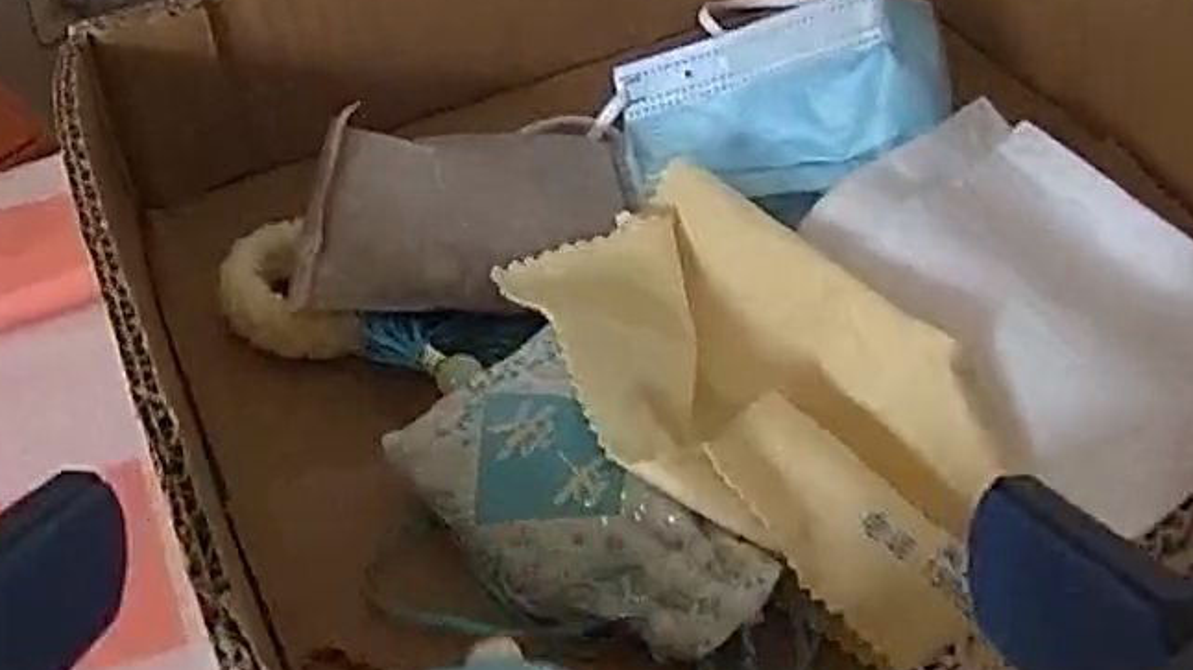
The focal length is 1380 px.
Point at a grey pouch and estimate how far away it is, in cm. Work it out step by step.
Position in the image: (457, 196)
Edges: (306, 208), (613, 221)
Span in the image = sqrt((613 - 306)^2 + (221 - 208)^2) = 307 px
True span: about 7.4 cm
Distance = focal length * true span / span in the image = 1380 * 7.4 / 307 = 33.3 cm
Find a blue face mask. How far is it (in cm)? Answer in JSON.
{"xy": [783, 82], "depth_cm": 34.1}
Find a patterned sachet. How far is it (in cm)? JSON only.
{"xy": [564, 514], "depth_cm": 25.1}
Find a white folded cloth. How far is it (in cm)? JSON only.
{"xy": [1081, 311], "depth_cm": 29.2}
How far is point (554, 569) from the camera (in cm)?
24.6
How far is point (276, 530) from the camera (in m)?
0.28
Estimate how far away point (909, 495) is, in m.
0.26
